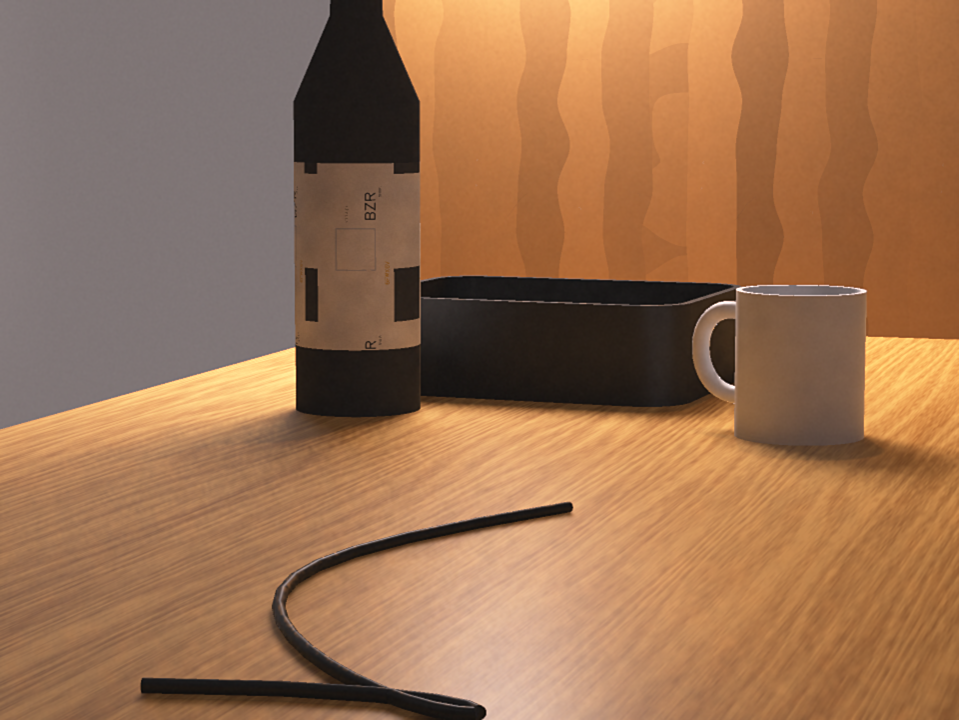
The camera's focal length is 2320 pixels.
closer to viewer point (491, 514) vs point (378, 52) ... Point (491, 514).
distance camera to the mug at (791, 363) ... 1.27 m.
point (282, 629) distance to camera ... 0.82 m.
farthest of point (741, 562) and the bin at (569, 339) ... The bin at (569, 339).
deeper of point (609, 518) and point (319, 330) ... Point (319, 330).
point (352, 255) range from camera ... 1.37 m.
